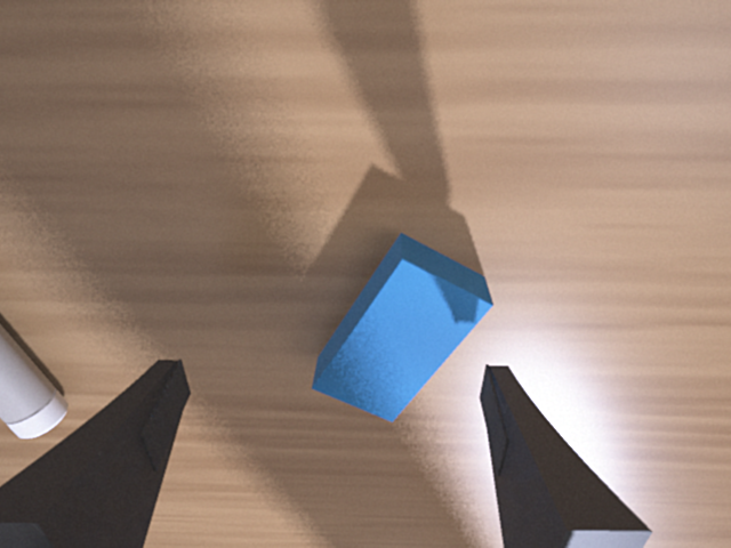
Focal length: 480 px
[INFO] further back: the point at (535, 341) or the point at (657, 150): The point at (535, 341)
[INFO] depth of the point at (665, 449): 17 centimeters
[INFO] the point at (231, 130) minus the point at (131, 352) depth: -4 centimeters
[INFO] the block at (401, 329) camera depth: 13 centimeters
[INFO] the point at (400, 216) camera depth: 13 centimeters
